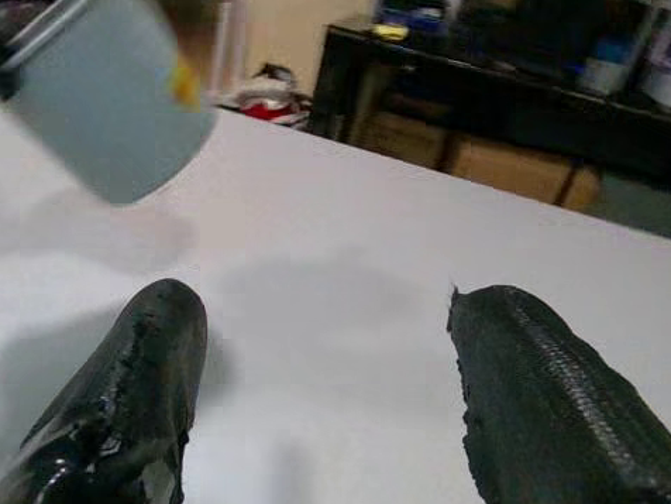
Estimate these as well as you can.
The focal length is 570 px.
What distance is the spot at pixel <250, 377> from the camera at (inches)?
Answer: 10.9 inches.
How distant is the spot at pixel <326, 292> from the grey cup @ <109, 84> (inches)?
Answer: It comes to 7.2 inches.
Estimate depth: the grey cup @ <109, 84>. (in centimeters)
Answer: About 23.6 centimeters.
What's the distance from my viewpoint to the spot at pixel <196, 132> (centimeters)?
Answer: It's roughly 27.4 centimeters from the lens.
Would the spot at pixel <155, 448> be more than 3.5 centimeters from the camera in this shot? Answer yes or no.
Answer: Yes
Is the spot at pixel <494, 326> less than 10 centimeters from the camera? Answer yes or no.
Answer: Yes
